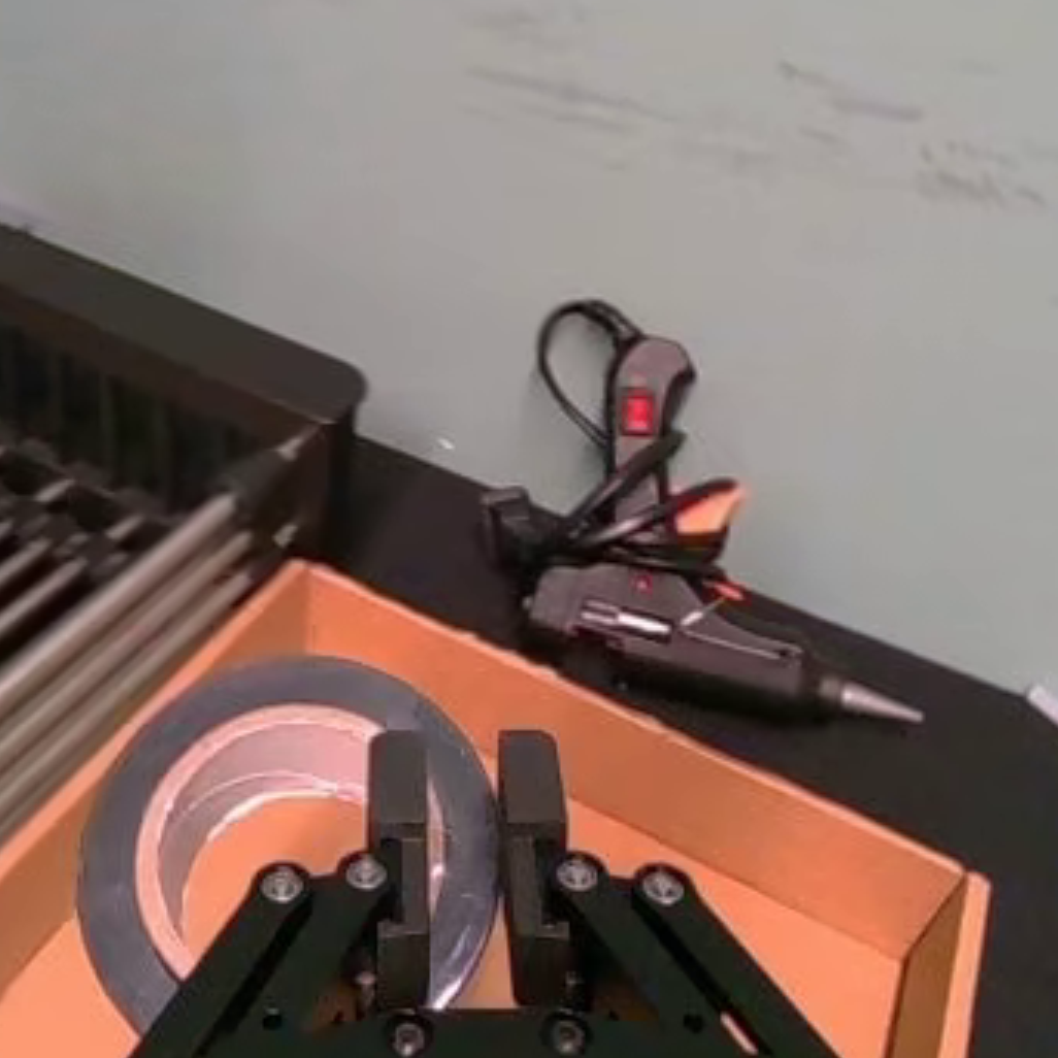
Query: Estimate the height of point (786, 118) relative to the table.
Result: Point (786, 118) is 6.6 inches above the table.
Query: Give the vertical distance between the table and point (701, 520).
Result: Point (701, 520) is 1.9 inches above the table.
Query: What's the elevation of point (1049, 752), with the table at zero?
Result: Measured up from the table, point (1049, 752) is at 0.0 inches.
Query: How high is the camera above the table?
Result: The lens's height over the table is 11.3 inches.
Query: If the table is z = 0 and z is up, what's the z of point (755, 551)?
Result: Measured up from the table, point (755, 551) is at 0.7 inches.
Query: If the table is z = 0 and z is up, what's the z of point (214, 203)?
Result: Point (214, 203) is 3.1 inches above the table.
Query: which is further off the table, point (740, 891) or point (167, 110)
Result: Of point (740, 891) and point (167, 110), point (167, 110) is higher.
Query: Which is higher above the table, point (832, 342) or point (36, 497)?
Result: Of point (832, 342) and point (36, 497), point (832, 342) is higher.
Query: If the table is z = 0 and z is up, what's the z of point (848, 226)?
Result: Relative to the table, the height of point (848, 226) is 5.6 inches.
